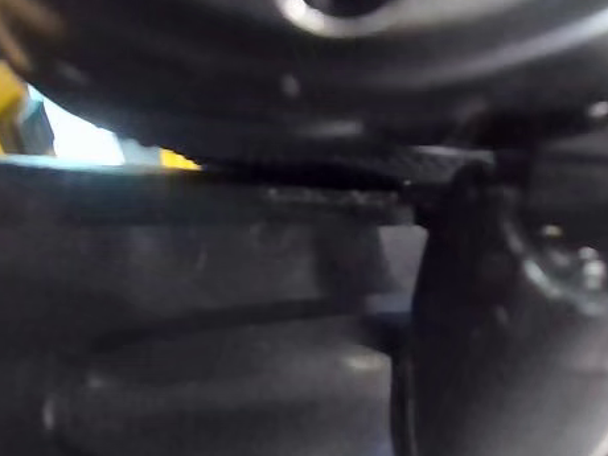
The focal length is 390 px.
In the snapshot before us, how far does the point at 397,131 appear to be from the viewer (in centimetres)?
5.1

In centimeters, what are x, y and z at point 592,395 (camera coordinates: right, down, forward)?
(3.8, 2.2, 4.6)

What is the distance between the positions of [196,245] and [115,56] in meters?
0.040

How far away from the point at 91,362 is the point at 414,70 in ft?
0.270

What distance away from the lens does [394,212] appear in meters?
0.082

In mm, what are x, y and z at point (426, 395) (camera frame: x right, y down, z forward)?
(21, 28, 63)

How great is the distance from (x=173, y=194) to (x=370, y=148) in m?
0.043

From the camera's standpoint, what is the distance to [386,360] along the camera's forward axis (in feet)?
0.280

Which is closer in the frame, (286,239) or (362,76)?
(362,76)

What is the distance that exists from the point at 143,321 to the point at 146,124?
4.3 cm

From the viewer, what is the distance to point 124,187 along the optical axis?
0.082 metres

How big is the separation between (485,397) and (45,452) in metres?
0.090

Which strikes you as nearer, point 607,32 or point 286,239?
point 607,32

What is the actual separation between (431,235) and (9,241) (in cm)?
7.8

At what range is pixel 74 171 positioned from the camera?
0.082 m

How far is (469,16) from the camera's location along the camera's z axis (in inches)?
1.65

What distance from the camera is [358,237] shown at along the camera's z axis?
0.083 m

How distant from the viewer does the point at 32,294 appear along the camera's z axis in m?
0.083

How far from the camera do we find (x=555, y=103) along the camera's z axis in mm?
46

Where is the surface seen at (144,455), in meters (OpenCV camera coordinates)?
(-0.035, 0.051, 0.090)

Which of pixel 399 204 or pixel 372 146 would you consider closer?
pixel 372 146
